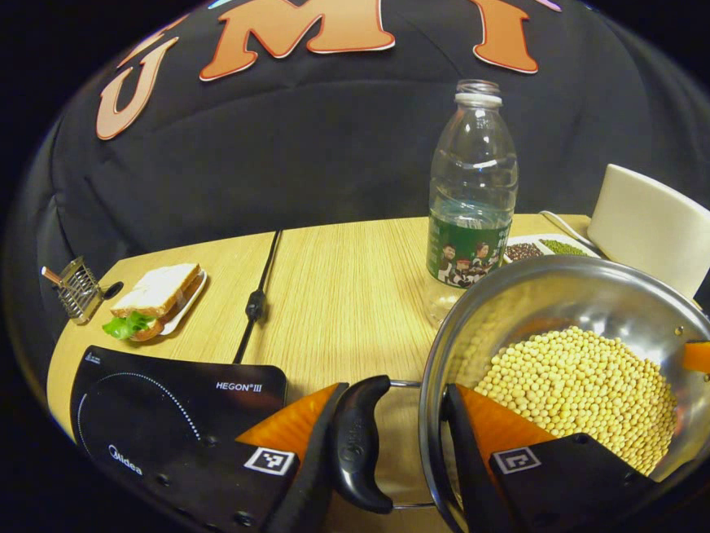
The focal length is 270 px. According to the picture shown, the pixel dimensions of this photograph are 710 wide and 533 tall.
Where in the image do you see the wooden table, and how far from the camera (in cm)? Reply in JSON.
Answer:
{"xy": [350, 297], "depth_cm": 28.8}

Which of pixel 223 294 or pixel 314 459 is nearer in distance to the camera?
pixel 314 459

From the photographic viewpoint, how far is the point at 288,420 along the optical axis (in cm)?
9.5

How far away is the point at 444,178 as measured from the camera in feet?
0.51

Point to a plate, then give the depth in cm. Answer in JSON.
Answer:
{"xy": [186, 308], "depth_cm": 27.3}

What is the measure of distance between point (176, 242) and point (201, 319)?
0.36 m

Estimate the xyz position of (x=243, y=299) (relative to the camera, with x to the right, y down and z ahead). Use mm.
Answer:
(-141, 45, 299)

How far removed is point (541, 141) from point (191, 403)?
0.64 m

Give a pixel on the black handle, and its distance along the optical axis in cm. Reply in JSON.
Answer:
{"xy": [358, 443], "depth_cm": 8.2}

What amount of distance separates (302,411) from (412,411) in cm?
10.1

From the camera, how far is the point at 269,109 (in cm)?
33.9

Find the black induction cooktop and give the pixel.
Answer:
(155,403)

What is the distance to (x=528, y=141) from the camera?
0.35m

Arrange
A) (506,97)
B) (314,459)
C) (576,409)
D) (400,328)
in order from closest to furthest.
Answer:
(314,459) → (576,409) → (400,328) → (506,97)

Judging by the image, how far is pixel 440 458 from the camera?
2.85 inches

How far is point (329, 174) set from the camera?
16.46 inches

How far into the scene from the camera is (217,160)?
390 mm

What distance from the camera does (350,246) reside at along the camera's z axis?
1.270ft

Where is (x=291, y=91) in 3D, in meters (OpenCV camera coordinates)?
(-0.116, -0.322, 0.320)

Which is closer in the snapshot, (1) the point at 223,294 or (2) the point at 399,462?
(2) the point at 399,462

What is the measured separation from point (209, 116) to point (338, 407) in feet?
1.70
